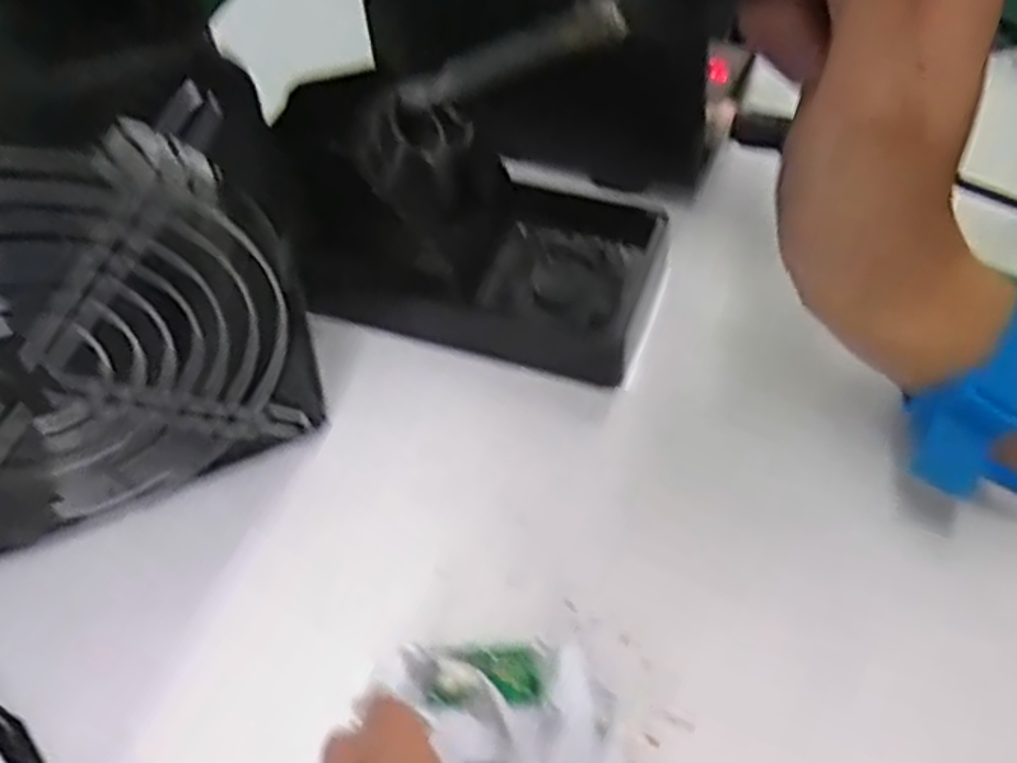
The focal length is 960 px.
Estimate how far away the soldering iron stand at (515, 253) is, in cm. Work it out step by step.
Edges: (273, 127), (667, 231)
True size ≈ 14.2 cm
Size in the image = √((667 - 273)² + (231 - 127)²) = 407 px
Depth = focal length · true size / size in the image = 960 · 14.2 / 407 = 33.5 cm
